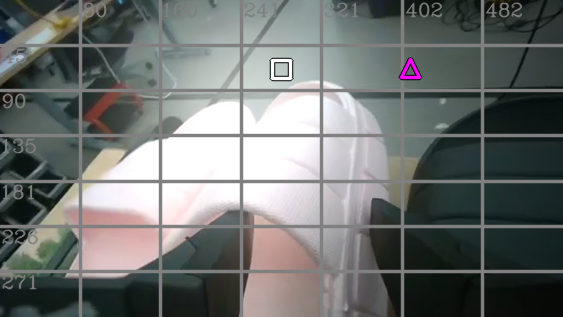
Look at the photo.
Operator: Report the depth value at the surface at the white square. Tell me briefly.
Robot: Somewhere near 7.3 feet.
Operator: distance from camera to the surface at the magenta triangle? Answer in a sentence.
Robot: I'd say 5.8 feet.
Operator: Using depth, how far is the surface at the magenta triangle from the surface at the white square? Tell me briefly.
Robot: Roughly 2.8 feet in a straight line.
